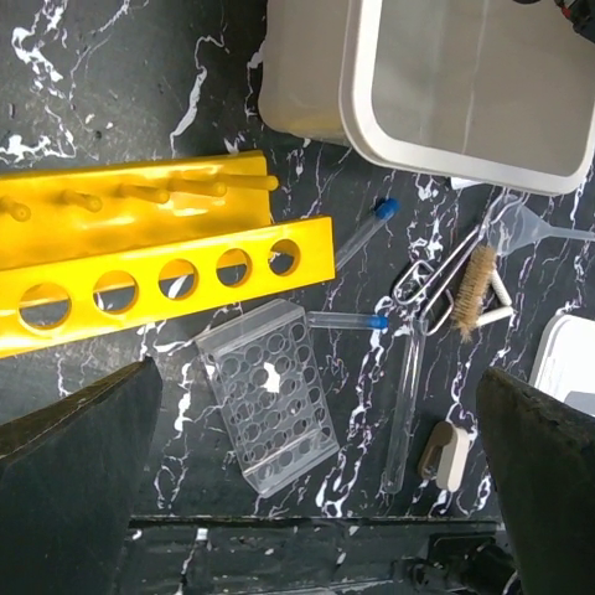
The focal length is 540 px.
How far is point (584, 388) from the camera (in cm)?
70.7
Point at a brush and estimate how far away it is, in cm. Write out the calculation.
Position in the image: (480, 272)
Edge pixels: (460, 330), (488, 245)
Span in the image = √((488 - 460)² + (330 - 245)²) = 89 px
Real span ≈ 8.9 cm
Depth = focal length × real span / span in the image = 540 × 8.9 / 89 = 54.0 cm
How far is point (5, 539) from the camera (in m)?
0.076
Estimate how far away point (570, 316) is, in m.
0.658
